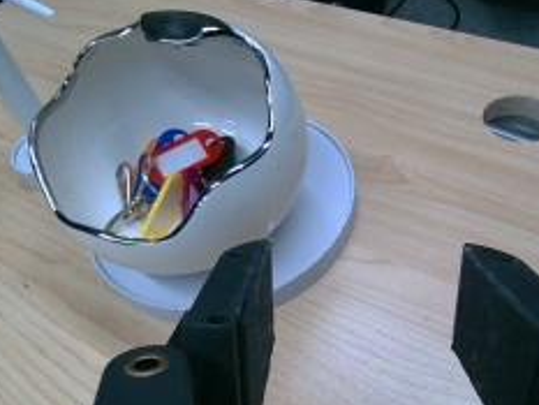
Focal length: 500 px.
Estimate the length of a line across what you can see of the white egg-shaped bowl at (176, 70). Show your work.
Physical size ≈ 13.0 cm
Edges: (49, 205), (291, 84)
Size in the image = √((291 - 49)² + (205 - 84)²) = 271 px
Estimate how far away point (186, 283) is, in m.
0.277
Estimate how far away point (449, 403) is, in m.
0.237
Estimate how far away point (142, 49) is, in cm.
27.1
